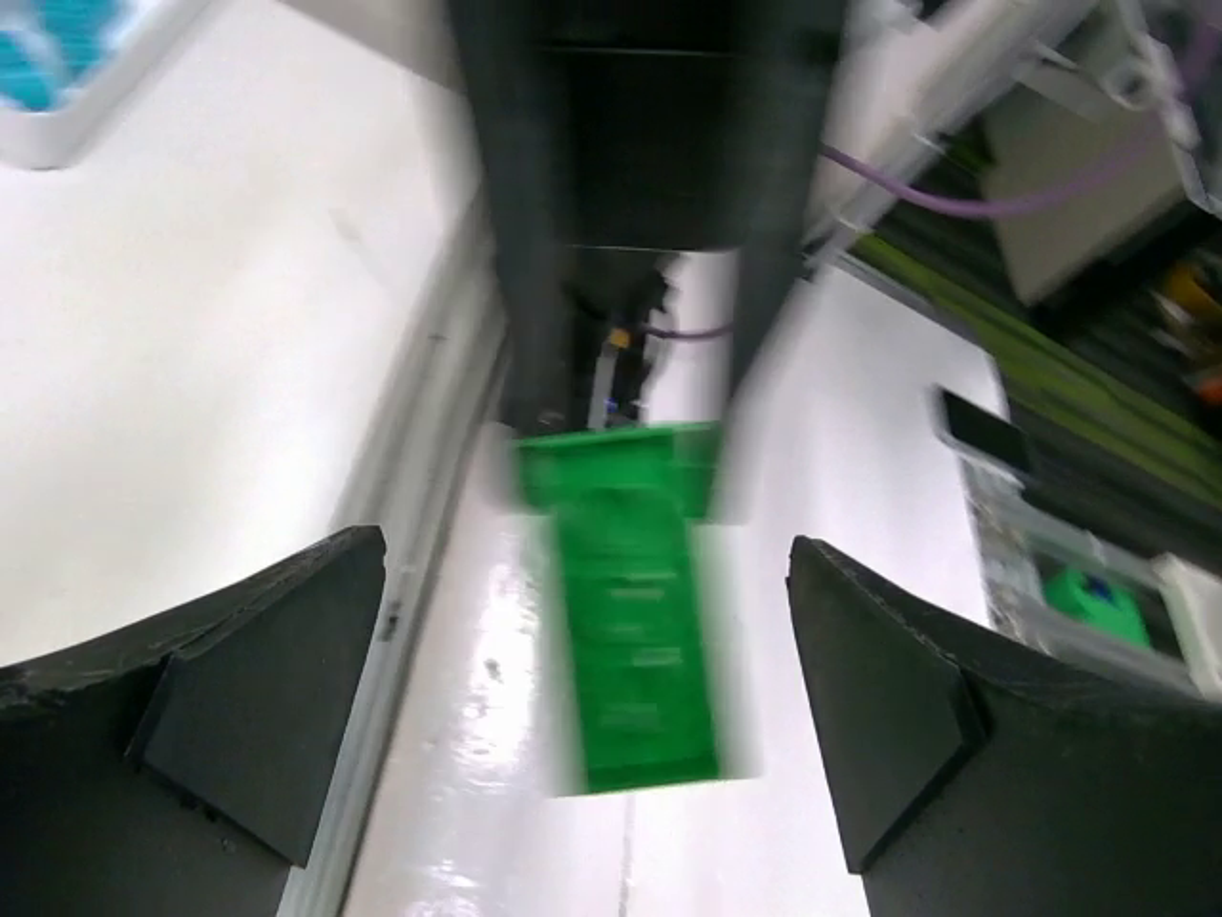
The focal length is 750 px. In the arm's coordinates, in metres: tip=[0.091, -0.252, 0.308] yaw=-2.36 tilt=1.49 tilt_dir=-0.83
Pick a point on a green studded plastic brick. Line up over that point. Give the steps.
Green studded plastic brick: pixel (621, 495)
Spot straight below the gripper: (580, 549)
Gap right in the picture ~ -0.001 m
Gap up in the picture ~ 0.001 m
Picture right, in the arm's axes = (cos(yaw), sin(yaw)) = (cos(-2.36), sin(-2.36)) = (-0.710, -0.704)
Picture up, in the arm's axes = (-sin(yaw), cos(yaw)) = (0.704, -0.710)
Move = gap right * picture right + gap up * picture up = -0.001 * (-0.710, -0.704) + 0.001 * (0.704, -0.710) = (0.001, 0.000) m
Target = tip + move = (0.091, -0.252) + (0.001, 0.000) = (0.092, -0.252) m
Distance to move = sqrt(0.001**2 + 0.000**2) = 0.001 m
Lined up before moving (within 0.02 m)? 0.001 < 0.02, so yes
